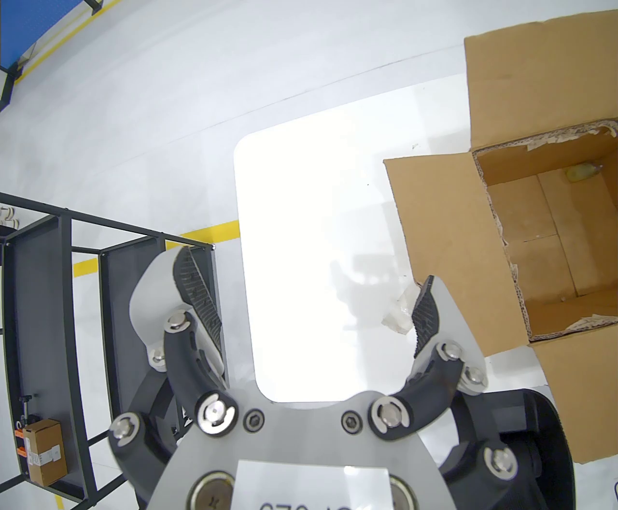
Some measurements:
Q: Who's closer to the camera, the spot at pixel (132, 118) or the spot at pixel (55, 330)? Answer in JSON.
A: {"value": "spot at pixel (55, 330)"}
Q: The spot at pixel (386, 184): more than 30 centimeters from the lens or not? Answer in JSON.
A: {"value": true}
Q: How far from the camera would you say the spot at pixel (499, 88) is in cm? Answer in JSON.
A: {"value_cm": 22.9}
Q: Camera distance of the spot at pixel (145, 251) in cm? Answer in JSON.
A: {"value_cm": 96.5}
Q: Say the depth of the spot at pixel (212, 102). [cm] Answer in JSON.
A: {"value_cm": 136.0}
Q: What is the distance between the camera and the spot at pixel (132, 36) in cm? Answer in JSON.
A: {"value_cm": 164.8}
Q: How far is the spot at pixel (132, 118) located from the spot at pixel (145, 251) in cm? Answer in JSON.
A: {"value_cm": 120.9}
